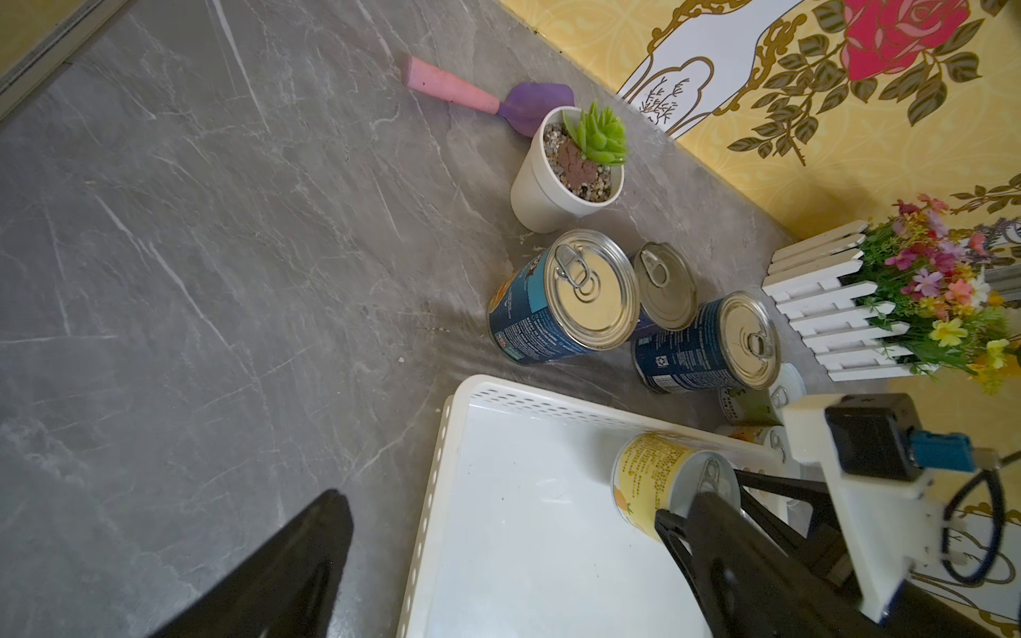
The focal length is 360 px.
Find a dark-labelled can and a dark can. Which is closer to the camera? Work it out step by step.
Dark-labelled can: at (565, 307), depth ≈ 25.0 cm
Dark can: at (668, 291), depth ≈ 30.3 cm
Comparison: 25.0 < 30.3
Answer: dark-labelled can
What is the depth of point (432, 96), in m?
0.368
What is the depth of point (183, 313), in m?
0.241
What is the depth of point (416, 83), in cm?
33.5
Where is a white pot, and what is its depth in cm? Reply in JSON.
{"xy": [547, 207], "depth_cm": 32.9}
